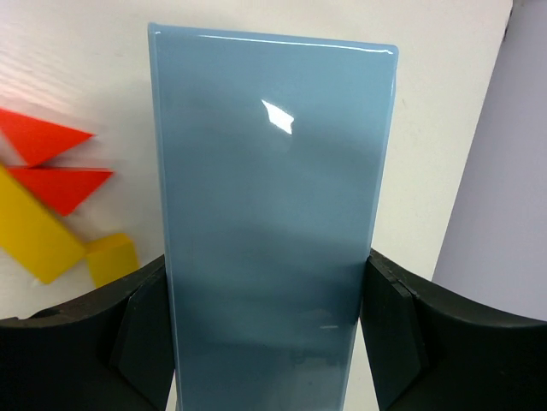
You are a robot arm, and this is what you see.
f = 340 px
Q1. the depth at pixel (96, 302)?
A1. 8 centimetres

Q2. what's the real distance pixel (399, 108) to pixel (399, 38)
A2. 7 centimetres

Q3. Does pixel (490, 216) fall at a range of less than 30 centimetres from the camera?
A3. no

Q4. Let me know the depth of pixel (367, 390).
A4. 41 centimetres

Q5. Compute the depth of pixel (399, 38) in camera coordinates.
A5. 34 centimetres

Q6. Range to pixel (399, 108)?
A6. 36 centimetres

